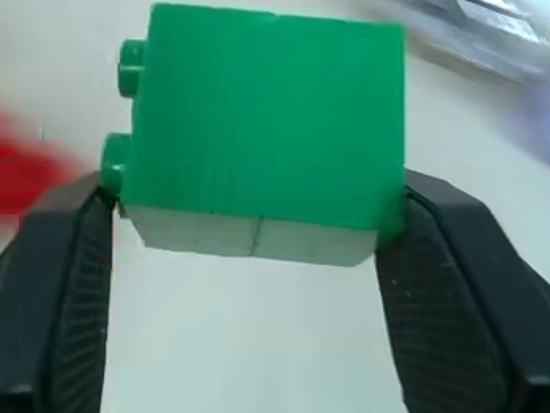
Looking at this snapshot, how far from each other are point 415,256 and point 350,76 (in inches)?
1.13

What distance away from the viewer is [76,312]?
6.9cm

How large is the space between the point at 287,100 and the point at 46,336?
0.162 ft

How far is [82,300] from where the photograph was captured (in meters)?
0.072

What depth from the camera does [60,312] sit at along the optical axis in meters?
0.064

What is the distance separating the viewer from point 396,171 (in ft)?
0.300

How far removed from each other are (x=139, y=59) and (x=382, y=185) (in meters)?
0.042

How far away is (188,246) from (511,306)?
61 mm

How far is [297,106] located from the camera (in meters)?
0.093

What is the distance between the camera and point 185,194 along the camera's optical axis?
0.292 ft

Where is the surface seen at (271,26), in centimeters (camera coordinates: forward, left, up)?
(9.6, 0.0, 2.8)

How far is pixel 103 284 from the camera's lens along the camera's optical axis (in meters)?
0.085

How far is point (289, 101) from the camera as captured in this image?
0.305 ft

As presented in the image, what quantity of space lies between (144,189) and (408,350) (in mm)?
42

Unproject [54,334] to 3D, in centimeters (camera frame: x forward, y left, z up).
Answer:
(6.2, 2.2, -1.3)

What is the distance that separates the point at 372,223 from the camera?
0.291 feet

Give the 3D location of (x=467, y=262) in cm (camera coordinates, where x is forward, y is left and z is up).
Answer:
(7.2, -2.1, -0.6)
